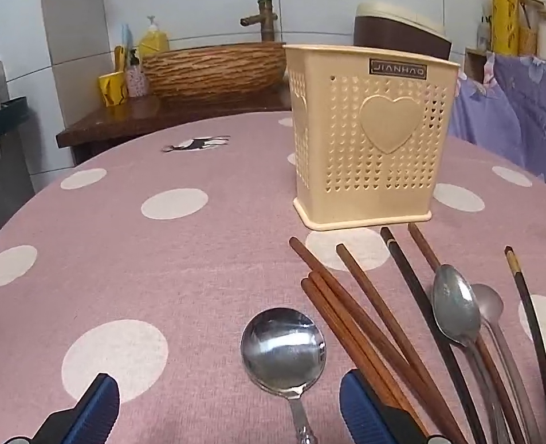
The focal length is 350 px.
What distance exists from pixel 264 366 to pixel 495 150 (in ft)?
2.82

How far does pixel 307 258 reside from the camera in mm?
270

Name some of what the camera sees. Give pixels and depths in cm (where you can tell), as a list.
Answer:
- pink dotted round table (171,254): 28.2 cm
- wooden sink basin (217,69): 74.3 cm
- wood-handled steel spoon (284,348): 17.1 cm
- black gold-tipped chopstick (535,333)
- cream perforated utensil holder (369,139): 27.4 cm

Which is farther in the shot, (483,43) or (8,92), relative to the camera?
(483,43)

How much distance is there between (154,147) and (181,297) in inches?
14.81

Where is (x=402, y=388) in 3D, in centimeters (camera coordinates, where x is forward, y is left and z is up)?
(16.9, -7.4, -8.8)

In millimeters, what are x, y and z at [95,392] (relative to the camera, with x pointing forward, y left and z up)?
(82, 50, -47)

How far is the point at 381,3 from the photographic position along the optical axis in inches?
34.35

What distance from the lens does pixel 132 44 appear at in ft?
3.43

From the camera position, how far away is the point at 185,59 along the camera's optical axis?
0.73 meters

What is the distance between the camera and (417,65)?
24.5 centimetres

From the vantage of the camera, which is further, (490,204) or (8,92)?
(8,92)

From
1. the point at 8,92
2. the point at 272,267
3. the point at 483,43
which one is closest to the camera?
the point at 272,267

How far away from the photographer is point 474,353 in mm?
184

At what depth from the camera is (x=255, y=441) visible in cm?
14.4

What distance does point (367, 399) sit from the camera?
0.09 meters

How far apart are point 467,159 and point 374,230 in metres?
0.32

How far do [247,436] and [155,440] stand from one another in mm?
47
